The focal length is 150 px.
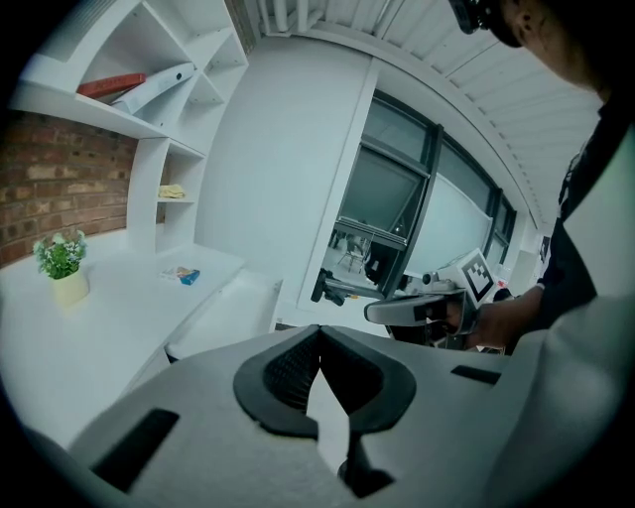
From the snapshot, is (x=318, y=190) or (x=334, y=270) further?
(x=334, y=270)

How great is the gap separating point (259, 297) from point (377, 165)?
1.528m

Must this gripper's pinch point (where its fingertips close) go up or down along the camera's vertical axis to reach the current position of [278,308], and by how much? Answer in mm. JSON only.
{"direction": "down", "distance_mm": 166}

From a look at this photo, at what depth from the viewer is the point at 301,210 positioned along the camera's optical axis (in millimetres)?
1052

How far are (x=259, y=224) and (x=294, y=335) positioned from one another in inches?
42.12

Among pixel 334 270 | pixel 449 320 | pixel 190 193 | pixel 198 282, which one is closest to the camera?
pixel 449 320

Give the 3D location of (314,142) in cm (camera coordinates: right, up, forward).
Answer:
(-1.9, 78.0, 93.5)

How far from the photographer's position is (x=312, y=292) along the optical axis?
1209mm

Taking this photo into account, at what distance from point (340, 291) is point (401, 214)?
103.9 cm

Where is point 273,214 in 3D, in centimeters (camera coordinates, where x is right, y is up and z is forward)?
(-31.1, 26.3, 103.9)

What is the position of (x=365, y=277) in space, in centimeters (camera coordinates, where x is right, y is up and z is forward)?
(56.4, -30.0, 167.1)

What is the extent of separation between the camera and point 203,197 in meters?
0.952

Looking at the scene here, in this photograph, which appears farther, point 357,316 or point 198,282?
point 357,316

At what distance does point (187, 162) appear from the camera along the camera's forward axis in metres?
0.596

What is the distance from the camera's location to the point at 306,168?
979mm

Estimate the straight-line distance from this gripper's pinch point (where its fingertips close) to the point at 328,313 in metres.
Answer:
1.248

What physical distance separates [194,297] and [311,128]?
120.5 cm

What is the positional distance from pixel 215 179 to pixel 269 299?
95.2 centimetres

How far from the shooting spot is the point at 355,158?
4.199ft

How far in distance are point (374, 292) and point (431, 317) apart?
64.99 inches

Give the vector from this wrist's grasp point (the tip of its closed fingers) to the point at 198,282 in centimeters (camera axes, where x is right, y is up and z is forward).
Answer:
(-44.4, -6.2, 35.8)

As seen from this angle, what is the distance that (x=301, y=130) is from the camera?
2.960 feet

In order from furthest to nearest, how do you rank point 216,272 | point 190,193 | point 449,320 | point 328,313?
point 328,313 > point 190,193 > point 216,272 > point 449,320

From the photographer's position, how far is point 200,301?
39.0 cm

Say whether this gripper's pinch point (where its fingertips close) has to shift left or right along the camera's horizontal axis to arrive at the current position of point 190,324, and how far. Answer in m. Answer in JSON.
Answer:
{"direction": "left", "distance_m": 0.442}

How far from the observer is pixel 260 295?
0.732 metres

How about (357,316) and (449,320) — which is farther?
(357,316)
